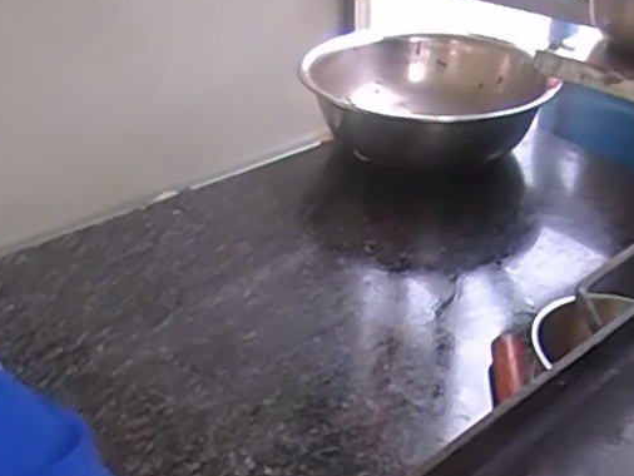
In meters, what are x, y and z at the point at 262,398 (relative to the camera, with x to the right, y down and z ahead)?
(-0.046, 0.137, 0.687)

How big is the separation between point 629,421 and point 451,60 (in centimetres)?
81.9

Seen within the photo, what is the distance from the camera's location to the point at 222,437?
65.4 cm

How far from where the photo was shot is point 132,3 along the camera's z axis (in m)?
1.451

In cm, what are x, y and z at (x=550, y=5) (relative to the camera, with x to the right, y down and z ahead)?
(33.6, -33.5, 108.0)

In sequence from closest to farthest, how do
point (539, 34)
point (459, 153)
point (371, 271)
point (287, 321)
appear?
point (287, 321)
point (371, 271)
point (459, 153)
point (539, 34)

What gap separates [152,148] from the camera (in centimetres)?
159.3

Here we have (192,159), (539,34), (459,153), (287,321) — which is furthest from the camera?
(192,159)

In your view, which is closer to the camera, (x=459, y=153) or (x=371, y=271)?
(x=371, y=271)

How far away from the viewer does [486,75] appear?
3.722ft

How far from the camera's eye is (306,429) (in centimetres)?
65.8

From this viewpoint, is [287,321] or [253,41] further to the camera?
[253,41]

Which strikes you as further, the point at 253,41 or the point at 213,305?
the point at 253,41

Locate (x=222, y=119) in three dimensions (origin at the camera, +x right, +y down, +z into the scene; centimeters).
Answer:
(-18.5, -23.4, 153.9)

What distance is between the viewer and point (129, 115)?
157.5 centimetres

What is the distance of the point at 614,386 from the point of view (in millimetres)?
426

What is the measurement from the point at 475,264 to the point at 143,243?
0.379 meters

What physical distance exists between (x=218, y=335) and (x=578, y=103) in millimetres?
745

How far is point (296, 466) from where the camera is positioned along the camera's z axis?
0.625m

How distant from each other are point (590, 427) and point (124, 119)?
1332 mm

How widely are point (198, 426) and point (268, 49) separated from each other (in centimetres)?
93.2

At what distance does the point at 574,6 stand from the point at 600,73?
316 millimetres

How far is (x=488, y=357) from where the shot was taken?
71.5cm
